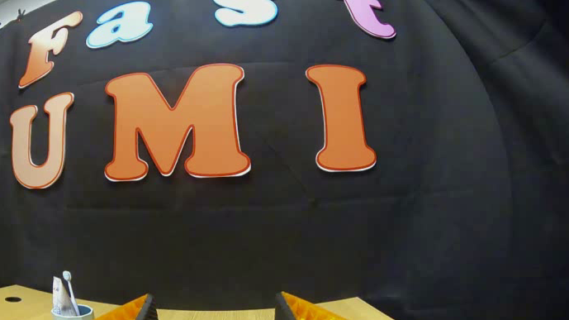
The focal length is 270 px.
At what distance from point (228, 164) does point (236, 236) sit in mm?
174

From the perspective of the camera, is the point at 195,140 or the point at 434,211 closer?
the point at 195,140

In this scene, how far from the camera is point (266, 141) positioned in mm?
557

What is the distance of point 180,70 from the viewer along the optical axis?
1.760 ft

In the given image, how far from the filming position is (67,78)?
49.5 centimetres

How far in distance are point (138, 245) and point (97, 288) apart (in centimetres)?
20.4

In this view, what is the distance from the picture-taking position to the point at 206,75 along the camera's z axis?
53.7cm

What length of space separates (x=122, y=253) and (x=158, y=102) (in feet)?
1.34

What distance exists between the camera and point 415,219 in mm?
604

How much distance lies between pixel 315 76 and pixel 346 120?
130 millimetres

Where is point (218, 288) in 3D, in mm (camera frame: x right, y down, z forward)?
(-135, 330, 525)

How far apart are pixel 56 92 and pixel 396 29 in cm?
96.5

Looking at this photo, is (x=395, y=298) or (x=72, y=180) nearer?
(x=72, y=180)

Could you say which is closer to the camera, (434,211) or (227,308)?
(227,308)

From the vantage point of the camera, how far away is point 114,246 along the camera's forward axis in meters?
0.49

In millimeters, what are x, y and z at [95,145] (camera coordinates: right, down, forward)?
(-431, -51, 502)

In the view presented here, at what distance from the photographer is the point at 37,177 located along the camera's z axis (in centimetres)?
47.2

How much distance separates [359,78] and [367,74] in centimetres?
3.4

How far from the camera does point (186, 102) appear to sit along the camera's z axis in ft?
1.73

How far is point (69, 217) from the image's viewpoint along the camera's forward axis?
47.5 cm

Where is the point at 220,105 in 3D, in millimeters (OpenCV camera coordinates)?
(-130, -132, 537)
